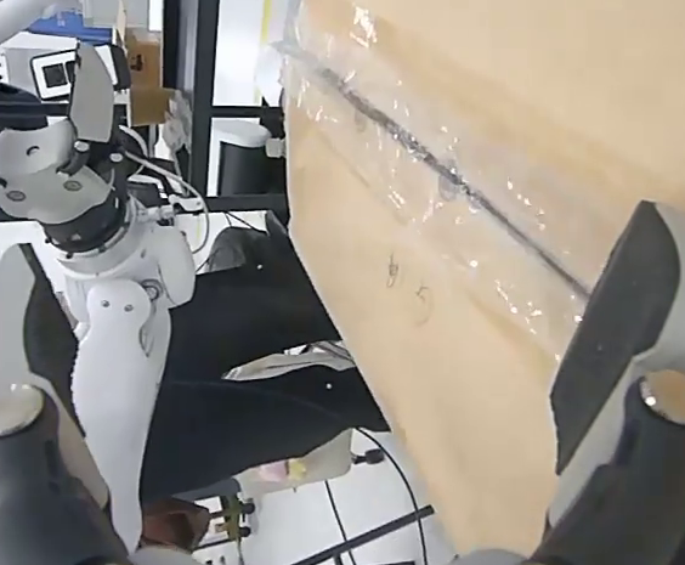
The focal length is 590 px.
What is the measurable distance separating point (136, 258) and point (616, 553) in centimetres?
46.1

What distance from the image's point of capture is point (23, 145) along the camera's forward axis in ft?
1.23

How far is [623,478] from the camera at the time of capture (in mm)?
71

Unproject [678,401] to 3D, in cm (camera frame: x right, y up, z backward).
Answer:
(4.0, -1.5, -7.3)

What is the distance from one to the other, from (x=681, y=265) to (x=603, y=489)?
3.3 centimetres

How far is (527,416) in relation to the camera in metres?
0.15

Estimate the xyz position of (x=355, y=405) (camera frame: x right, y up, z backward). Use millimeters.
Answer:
(18, -204, -997)

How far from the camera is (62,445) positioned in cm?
7.9

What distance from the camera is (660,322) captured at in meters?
0.08

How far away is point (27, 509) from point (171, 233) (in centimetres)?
45.5

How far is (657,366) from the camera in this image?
0.08 metres

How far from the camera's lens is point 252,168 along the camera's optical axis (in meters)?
1.39

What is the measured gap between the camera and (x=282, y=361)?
0.98 meters

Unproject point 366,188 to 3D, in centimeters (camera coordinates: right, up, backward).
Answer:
(0.9, 3.6, -24.4)

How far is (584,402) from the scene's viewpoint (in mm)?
90
